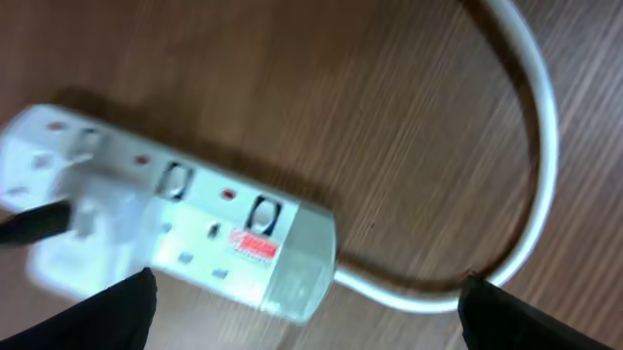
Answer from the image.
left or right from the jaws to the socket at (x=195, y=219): Left.
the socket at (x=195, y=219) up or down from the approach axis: Down.
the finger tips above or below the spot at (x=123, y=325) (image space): Above.
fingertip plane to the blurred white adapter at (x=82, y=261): 4.9 cm.
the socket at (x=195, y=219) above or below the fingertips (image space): Above.
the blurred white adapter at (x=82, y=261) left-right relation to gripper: Left.
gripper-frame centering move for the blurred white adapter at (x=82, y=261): Left 11.1 cm and down 3.1 cm.
